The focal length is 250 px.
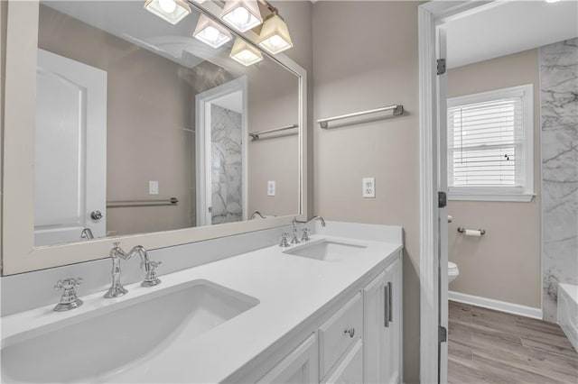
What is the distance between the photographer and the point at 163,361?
44cm

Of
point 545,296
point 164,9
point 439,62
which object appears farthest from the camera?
point 545,296

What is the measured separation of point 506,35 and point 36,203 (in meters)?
3.11

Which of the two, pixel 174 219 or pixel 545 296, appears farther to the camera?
pixel 545 296

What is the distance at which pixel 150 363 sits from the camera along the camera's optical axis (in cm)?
44

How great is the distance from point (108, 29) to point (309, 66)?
124cm

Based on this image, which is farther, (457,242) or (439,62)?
(457,242)

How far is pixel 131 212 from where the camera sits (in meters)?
0.87

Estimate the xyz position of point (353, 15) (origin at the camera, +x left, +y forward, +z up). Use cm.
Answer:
(-41, 161, 112)

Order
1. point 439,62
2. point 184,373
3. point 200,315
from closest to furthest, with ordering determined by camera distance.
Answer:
point 184,373 → point 200,315 → point 439,62

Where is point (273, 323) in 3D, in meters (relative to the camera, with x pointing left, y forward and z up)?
(0.04, 0.57, -0.29)

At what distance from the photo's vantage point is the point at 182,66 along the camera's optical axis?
1028mm

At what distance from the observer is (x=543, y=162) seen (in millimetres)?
2203

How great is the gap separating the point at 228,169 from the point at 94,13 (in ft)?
2.33

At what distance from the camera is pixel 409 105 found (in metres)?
1.39

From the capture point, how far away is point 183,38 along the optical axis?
1.02 meters

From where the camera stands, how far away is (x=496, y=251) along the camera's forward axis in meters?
2.41

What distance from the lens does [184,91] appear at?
40.6 inches

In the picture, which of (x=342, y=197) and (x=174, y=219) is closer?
(x=174, y=219)

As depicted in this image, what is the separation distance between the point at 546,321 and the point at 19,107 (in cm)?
353

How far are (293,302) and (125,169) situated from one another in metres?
0.70

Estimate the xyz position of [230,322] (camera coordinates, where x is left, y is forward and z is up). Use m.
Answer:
(0.13, 0.58, -0.30)

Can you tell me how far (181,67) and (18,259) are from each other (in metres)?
0.82
